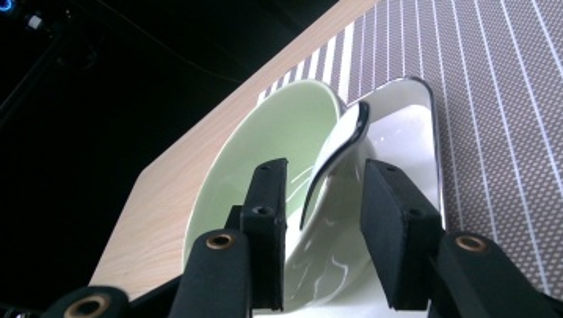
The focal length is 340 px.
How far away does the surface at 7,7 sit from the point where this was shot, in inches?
48.5 in.
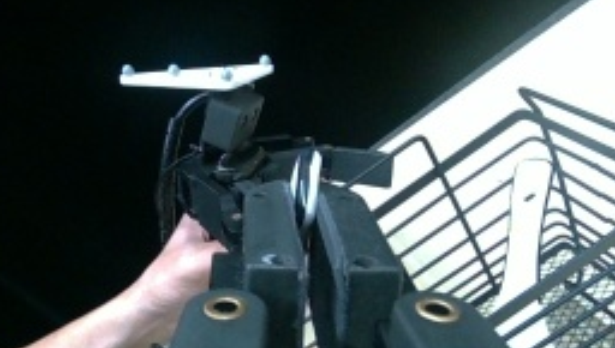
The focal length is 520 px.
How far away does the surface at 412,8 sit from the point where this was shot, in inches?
44.8 in.
